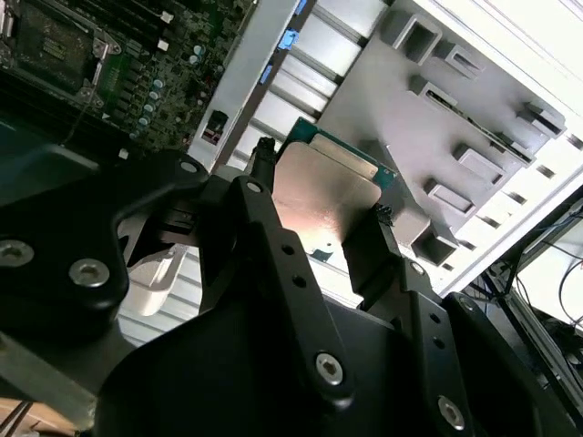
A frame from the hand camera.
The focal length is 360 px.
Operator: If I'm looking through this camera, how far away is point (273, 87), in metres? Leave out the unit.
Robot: 0.355
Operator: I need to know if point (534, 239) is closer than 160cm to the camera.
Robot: yes
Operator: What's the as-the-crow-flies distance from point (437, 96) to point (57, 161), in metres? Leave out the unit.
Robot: 0.370
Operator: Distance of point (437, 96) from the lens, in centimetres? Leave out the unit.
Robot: 33.3
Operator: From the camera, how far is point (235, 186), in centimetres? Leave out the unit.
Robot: 10.8
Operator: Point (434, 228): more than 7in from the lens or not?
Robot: yes
